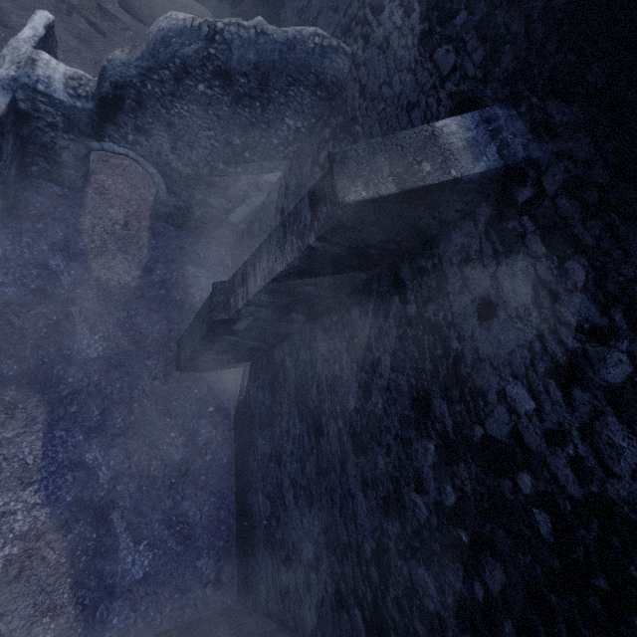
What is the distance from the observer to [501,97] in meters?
2.77

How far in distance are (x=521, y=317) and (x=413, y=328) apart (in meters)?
0.96

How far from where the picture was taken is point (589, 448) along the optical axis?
194cm

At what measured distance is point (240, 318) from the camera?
14.3 feet

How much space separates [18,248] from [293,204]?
463cm

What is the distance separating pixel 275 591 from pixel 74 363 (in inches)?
177

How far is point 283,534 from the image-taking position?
4320mm

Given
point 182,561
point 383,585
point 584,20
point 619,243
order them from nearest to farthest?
point 619,243 < point 584,20 < point 383,585 < point 182,561

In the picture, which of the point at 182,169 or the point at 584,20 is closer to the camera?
the point at 584,20

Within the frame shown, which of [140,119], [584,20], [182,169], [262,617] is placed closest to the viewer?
[584,20]

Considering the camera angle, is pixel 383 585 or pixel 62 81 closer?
pixel 383 585

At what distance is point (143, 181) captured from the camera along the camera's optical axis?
7293 millimetres

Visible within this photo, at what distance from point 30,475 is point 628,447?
6.29 meters

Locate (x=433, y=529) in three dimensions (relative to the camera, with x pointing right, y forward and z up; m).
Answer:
(0.96, 2.65, -1.75)

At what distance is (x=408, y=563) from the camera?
278 centimetres

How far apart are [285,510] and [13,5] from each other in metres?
12.0

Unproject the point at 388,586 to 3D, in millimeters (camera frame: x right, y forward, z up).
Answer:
(639, 2900, -2443)

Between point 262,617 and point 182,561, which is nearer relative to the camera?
point 262,617

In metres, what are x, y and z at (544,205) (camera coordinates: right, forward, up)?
(1.67, 2.36, 0.84)

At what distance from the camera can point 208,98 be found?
499 centimetres

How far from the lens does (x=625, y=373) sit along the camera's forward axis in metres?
1.87

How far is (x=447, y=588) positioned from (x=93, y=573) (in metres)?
4.55

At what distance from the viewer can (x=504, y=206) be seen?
2.60 m
